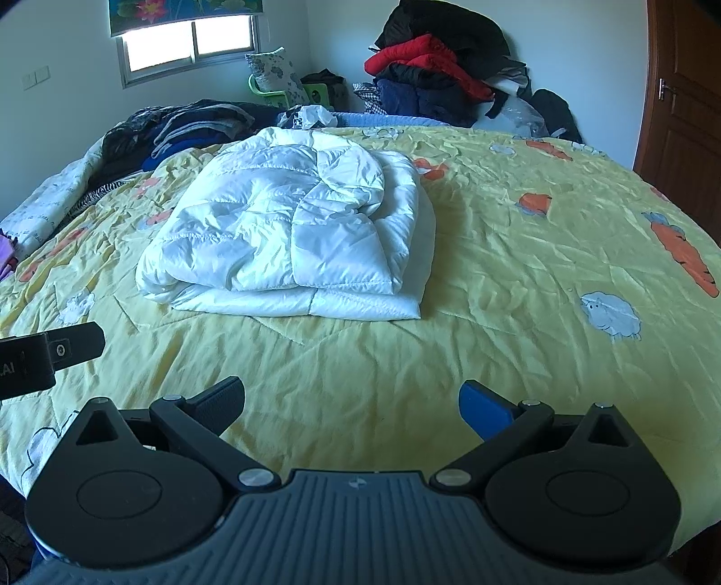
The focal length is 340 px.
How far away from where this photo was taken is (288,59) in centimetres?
195.0

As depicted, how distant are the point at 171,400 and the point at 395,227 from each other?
23.1 centimetres

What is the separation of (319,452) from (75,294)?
0.383 meters

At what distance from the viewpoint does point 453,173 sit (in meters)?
0.509

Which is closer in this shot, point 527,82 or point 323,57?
point 527,82

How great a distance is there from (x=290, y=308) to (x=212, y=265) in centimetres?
7.0

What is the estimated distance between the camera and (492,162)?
1.842 ft

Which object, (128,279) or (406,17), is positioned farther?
(406,17)

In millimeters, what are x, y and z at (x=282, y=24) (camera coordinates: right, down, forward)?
(-606, -2276, 2029)

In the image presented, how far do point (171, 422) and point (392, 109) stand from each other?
1707 mm

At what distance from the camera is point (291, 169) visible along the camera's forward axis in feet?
1.077

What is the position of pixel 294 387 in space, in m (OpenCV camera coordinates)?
(-0.042, 0.059, 0.224)

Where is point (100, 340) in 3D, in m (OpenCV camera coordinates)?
(-0.129, 0.020, 0.134)

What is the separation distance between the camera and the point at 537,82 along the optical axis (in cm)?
150.5

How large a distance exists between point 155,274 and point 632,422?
394 millimetres

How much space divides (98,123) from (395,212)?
2.189 metres

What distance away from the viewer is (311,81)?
2239 mm

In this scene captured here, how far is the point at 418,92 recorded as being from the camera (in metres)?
1.388

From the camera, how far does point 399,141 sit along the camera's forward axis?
669 mm

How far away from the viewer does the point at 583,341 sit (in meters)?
0.232

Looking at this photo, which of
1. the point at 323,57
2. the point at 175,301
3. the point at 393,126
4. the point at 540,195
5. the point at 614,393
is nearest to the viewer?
the point at 614,393

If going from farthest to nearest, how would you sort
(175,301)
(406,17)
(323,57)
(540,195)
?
(323,57), (406,17), (540,195), (175,301)

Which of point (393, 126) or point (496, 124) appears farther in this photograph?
point (496, 124)
